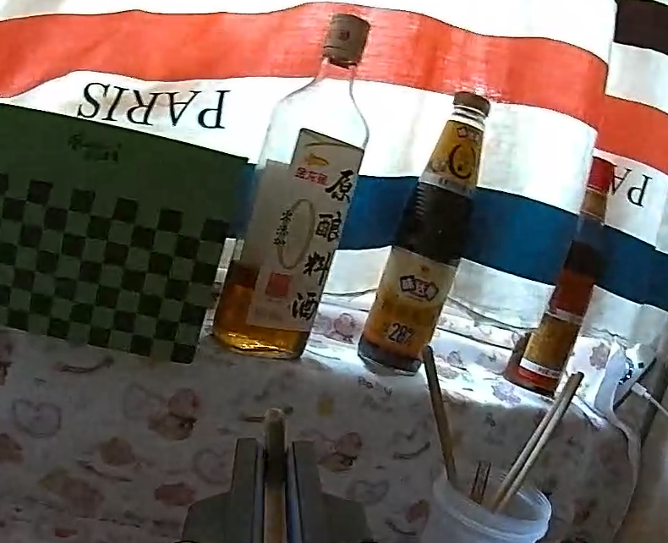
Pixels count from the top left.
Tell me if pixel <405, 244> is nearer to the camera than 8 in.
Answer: No
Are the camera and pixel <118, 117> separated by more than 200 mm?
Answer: Yes
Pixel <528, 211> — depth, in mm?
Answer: Around 406 mm
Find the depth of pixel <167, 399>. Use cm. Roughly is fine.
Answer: Around 33 cm
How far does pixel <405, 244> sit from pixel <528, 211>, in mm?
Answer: Around 107 mm
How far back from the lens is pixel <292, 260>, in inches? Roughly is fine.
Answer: Around 14 in
